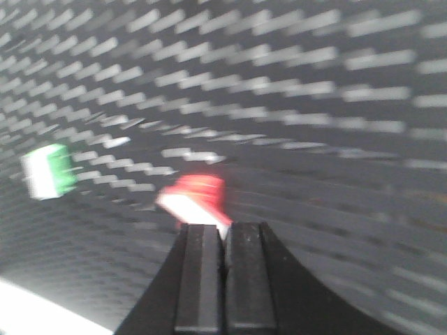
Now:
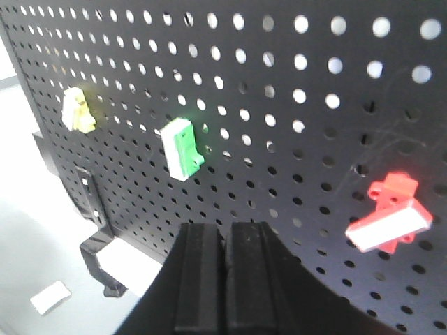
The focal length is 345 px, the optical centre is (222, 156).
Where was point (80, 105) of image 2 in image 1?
out of view
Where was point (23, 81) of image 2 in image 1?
out of view
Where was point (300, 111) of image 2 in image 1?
[147, 132]
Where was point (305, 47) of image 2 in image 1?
[146, 85]
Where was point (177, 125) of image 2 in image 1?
[52, 147]
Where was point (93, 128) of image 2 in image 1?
out of view
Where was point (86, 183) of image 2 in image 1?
out of view
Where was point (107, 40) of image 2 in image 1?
out of view
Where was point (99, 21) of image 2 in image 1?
out of view
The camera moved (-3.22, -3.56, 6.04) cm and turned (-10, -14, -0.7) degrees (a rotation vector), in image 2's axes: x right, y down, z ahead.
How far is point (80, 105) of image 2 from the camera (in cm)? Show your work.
Match in image 1: out of view, so can't triangulate
Estimated depth: about 28.9 cm
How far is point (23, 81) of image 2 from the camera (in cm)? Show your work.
Match in image 1: out of view, so can't triangulate
Estimated depth: about 34.9 cm
